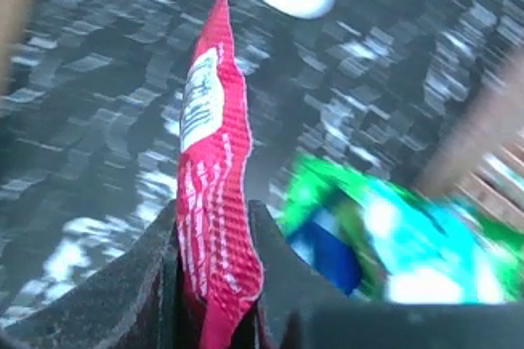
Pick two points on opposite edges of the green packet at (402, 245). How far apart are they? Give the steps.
Real span ≈ 19.0 cm
Opposite edges: (284, 211), (522, 281)
Apparent span = √((522 − 284)² + (281 − 211)²) = 248 px
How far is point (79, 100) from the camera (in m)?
0.485
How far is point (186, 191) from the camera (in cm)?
11.0
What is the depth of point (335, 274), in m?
0.403
